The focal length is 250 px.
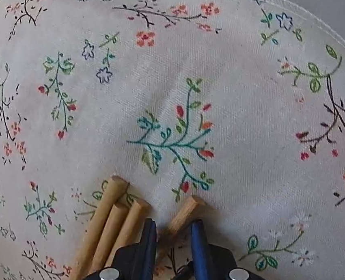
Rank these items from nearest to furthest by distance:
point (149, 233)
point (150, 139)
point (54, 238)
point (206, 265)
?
point (206, 265)
point (149, 233)
point (150, 139)
point (54, 238)

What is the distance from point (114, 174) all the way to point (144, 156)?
0.069 ft

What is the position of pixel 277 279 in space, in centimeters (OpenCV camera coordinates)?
(5.5, 7.1, 10.6)

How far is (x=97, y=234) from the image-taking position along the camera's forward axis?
0.135 meters

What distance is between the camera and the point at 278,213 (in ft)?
0.344

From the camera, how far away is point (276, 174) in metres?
0.105

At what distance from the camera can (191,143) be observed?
4.60 inches

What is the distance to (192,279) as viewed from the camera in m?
0.122

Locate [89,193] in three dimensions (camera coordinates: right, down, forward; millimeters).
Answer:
(-48, 31, 138)

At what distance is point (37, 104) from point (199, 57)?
0.108 meters

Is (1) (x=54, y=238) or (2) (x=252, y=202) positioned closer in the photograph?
(2) (x=252, y=202)

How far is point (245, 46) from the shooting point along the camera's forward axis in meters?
0.115

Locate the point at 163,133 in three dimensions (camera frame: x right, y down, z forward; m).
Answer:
(-0.004, -0.003, 0.122)

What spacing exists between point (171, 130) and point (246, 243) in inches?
2.61

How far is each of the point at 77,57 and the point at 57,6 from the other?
0.159ft

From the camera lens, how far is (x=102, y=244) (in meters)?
0.133

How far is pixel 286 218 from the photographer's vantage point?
4.09 inches

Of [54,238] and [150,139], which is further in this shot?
[54,238]

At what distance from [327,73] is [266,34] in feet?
0.122

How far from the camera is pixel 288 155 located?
0.335 ft

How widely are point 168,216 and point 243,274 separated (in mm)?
58

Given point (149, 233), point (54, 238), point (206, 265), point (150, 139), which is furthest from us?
point (54, 238)

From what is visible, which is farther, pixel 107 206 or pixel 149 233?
pixel 107 206
